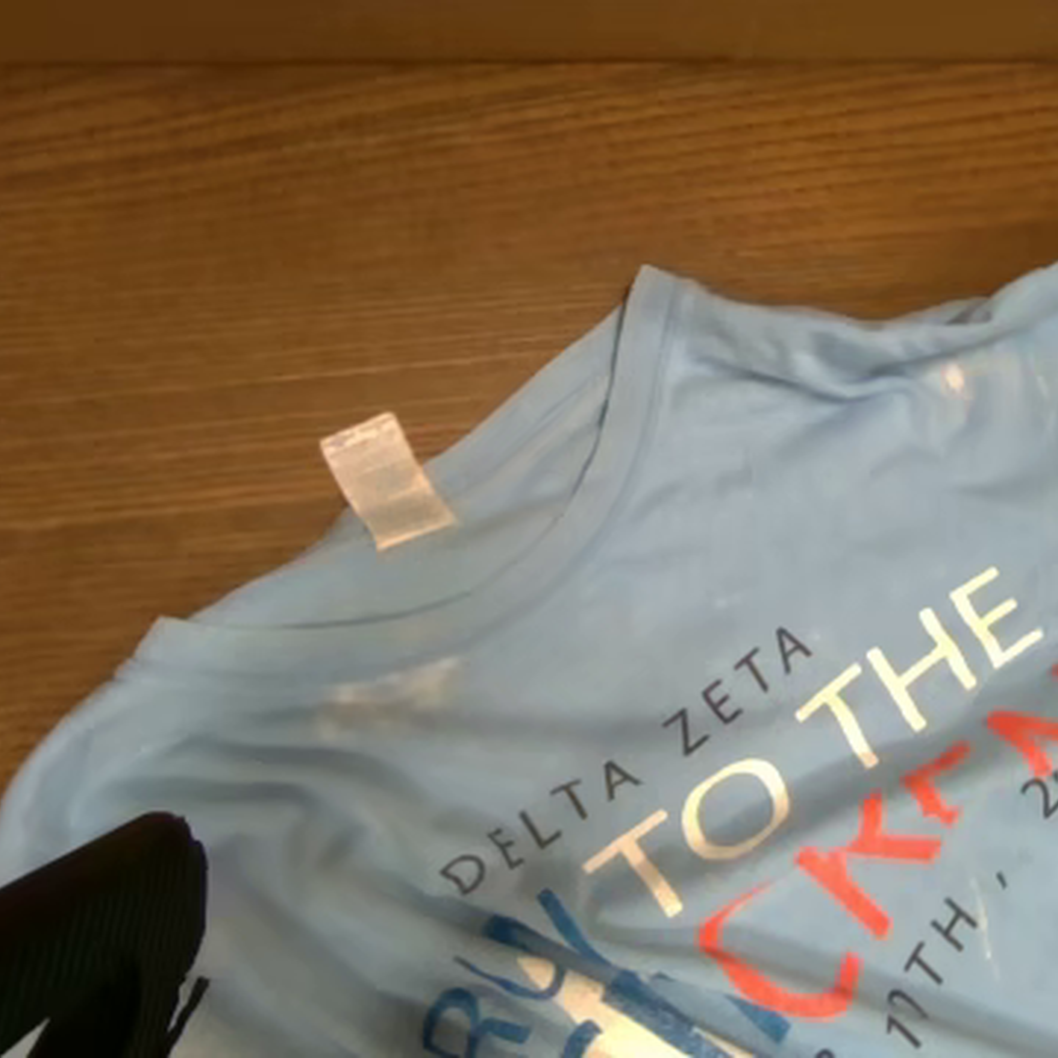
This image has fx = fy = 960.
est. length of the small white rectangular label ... 1.7 inches
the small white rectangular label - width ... 1.1 inches
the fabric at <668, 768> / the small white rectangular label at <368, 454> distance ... 5.8 inches
